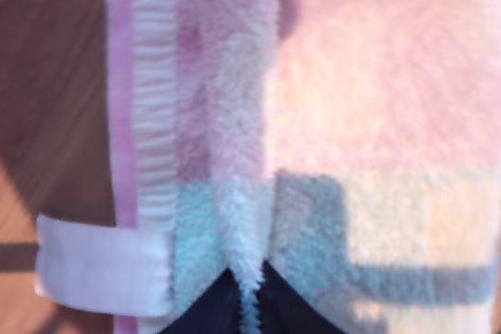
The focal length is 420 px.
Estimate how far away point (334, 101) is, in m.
0.147
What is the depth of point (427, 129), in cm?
15.0
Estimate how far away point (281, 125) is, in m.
0.146
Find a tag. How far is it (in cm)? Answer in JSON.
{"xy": [103, 264], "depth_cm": 14.9}
